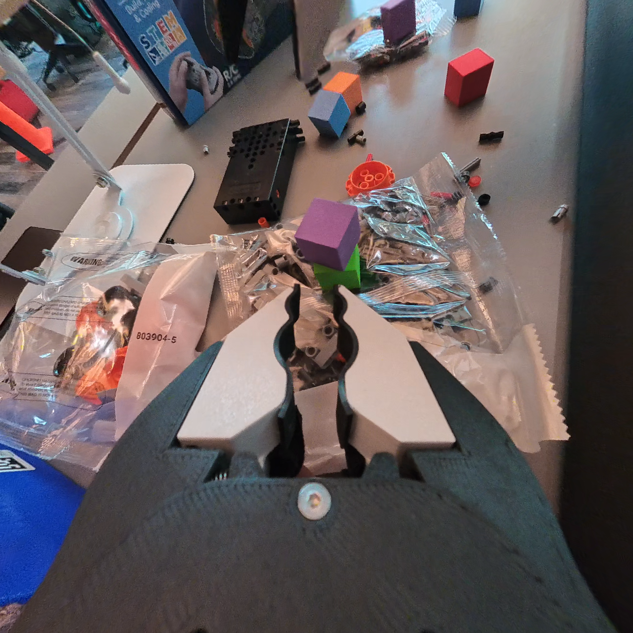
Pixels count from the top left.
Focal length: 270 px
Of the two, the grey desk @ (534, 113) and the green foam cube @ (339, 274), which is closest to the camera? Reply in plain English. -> Of the two, the grey desk @ (534, 113) and the green foam cube @ (339, 274), the one nearest the camera is the green foam cube.
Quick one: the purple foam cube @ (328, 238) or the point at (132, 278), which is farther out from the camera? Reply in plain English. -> As for the point at (132, 278) and the purple foam cube @ (328, 238), the farther away is the point at (132, 278).
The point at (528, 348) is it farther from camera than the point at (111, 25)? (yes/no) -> No.
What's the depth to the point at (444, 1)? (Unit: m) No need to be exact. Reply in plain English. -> Looking through the camera, the point at (444, 1) is about 0.30 metres away.
